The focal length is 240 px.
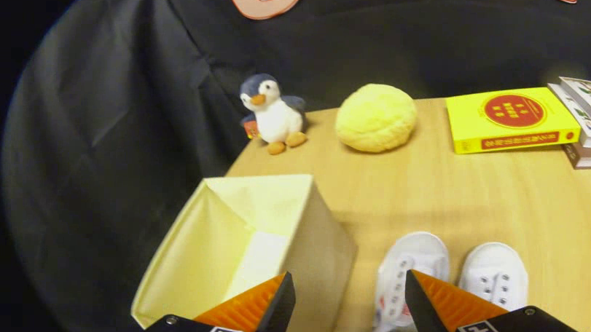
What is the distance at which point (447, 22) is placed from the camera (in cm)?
39.1

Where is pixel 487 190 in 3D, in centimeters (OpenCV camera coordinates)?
(29.1, 4.0, 28.0)

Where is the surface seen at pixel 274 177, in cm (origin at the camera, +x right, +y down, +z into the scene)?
(-2.2, 1.3, 24.9)

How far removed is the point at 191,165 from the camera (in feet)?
3.193

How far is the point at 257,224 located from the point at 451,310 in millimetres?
339

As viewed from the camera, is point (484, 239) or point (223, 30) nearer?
point (484, 239)

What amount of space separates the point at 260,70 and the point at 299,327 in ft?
2.851

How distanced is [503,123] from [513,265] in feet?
0.941

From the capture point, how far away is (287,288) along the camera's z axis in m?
0.127

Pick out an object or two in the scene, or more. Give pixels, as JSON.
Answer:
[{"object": "wooden table", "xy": [570, 228]}]

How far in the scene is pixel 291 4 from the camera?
550 mm

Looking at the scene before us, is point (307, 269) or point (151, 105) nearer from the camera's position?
point (307, 269)

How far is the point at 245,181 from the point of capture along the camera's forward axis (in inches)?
11.00

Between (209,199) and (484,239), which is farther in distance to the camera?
(209,199)

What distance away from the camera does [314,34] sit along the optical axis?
1.993ft

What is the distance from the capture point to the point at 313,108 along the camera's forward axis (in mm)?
831

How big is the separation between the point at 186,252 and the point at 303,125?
1.428 ft

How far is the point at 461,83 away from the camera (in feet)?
1.616
